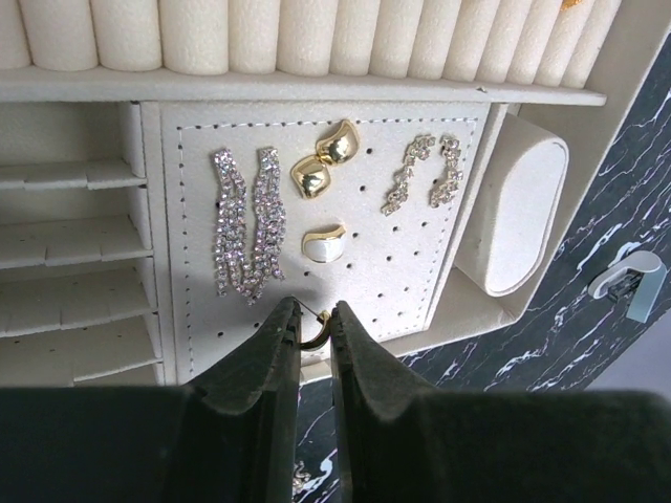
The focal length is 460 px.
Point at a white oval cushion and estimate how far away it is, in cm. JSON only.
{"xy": [500, 254], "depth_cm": 17.3}
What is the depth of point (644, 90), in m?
0.30
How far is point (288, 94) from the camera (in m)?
0.11
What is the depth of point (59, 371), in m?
0.13
